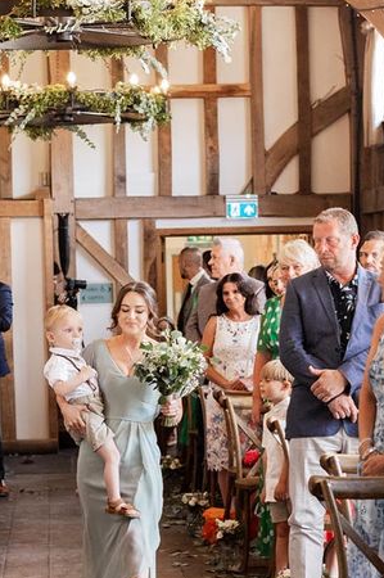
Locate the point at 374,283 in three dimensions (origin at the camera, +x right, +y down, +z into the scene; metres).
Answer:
(0.83, -0.03, 6.96)

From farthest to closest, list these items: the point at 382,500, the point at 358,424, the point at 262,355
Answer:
the point at 262,355 → the point at 358,424 → the point at 382,500

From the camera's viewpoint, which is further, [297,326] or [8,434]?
[8,434]

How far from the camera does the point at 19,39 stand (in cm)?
878

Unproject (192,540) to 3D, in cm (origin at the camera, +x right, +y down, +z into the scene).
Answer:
(0, 159, 963)

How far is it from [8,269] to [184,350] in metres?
8.70

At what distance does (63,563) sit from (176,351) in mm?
2783

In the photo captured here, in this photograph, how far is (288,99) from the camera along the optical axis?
54.6ft

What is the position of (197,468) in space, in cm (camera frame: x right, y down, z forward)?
(4, 131, 1112)

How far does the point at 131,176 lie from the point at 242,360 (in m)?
7.11

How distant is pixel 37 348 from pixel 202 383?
5.04m

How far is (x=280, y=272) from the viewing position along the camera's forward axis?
27.6ft

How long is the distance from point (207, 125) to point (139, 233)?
4.53ft

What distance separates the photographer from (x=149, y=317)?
6.59 meters

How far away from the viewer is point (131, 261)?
648 inches

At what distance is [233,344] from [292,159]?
7299 millimetres

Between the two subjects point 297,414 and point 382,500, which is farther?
point 297,414

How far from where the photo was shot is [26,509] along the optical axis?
11100 millimetres

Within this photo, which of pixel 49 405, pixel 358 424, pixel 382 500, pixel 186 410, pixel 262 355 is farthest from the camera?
pixel 49 405

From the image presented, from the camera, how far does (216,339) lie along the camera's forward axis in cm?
964

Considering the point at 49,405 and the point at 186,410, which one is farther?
the point at 49,405

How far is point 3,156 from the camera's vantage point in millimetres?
16263

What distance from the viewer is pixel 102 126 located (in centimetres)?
1662
